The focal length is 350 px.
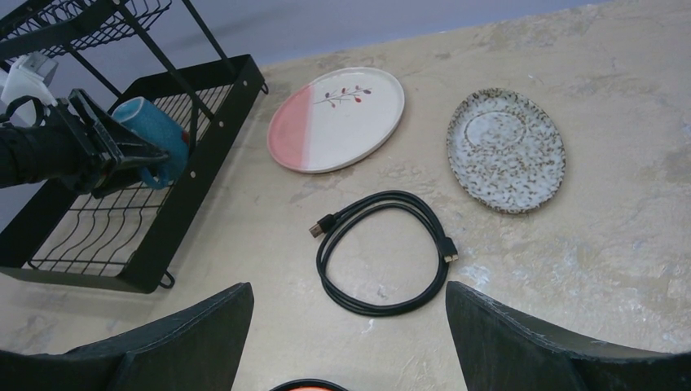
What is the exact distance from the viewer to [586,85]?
40.9cm

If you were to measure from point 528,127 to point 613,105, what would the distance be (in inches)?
3.58

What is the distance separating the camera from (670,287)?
10.53 inches

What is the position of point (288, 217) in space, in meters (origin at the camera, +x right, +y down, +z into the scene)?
(-0.079, 0.022, 0.439)

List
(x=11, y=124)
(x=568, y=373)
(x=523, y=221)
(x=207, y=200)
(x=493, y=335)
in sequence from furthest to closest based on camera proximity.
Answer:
(x=207, y=200)
(x=11, y=124)
(x=523, y=221)
(x=493, y=335)
(x=568, y=373)

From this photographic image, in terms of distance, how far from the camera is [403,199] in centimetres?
39.2

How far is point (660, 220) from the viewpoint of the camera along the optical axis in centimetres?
29.7

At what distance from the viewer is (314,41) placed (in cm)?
65.6

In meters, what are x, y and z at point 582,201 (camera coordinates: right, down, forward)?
(0.216, 0.002, 0.329)

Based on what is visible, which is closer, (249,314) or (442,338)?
(249,314)

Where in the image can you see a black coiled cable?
[383, 252]

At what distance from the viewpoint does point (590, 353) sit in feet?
0.209

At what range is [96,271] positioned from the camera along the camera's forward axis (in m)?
0.488

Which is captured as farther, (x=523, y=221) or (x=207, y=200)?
(x=207, y=200)

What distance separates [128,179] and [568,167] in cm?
51.9

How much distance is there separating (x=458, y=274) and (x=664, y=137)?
0.800 feet

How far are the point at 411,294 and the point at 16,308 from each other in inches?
22.69

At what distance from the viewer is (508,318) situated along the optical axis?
93 millimetres
